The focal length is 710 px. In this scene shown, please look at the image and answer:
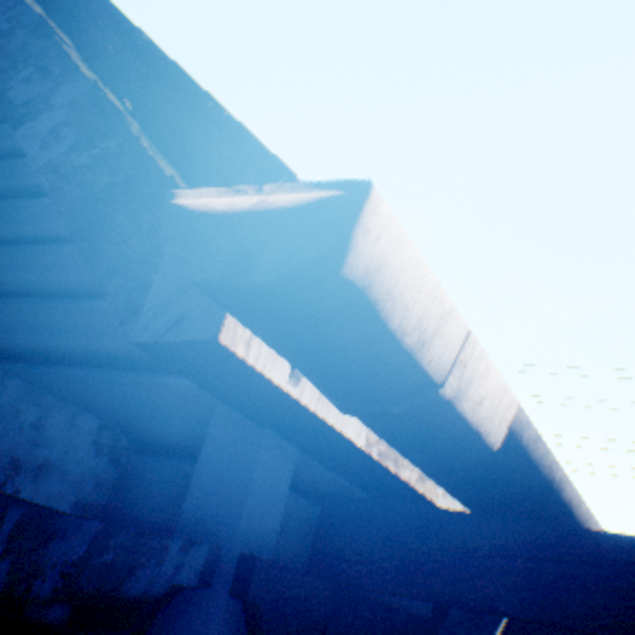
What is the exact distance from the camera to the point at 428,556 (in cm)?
146

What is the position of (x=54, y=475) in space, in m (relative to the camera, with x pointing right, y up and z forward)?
(-0.45, -0.26, 1.36)

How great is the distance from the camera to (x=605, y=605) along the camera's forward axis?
1.29 metres

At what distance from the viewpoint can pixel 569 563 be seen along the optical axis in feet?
4.40

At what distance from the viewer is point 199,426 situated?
1488 millimetres

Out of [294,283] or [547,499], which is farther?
[547,499]

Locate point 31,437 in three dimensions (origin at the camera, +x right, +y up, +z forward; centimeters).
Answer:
(-48, -19, 132)

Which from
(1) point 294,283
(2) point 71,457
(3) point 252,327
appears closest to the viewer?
(1) point 294,283

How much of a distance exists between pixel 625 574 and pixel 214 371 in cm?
80

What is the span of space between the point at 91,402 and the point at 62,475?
0.28m

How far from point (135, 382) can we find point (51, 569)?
367mm

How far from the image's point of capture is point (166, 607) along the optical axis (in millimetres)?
1336

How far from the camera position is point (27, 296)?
6.26 feet

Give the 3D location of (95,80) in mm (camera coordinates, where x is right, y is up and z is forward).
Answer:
(-412, 449, 1304)

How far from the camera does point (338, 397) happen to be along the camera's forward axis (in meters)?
1.09

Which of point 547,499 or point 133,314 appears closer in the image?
point 133,314

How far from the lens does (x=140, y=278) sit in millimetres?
1135

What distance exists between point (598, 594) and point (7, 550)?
1080mm

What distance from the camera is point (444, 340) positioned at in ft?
3.29

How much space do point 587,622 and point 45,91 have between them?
149 centimetres

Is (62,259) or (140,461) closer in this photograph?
(140,461)

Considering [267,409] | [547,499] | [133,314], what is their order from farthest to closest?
1. [547,499]
2. [267,409]
3. [133,314]

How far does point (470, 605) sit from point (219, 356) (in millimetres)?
705
